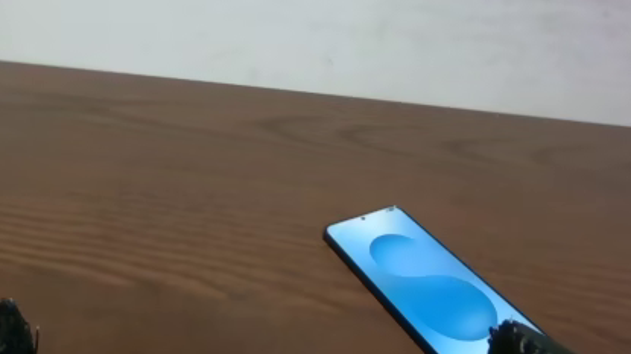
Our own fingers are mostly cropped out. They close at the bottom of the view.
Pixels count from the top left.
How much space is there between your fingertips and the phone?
26.1 centimetres
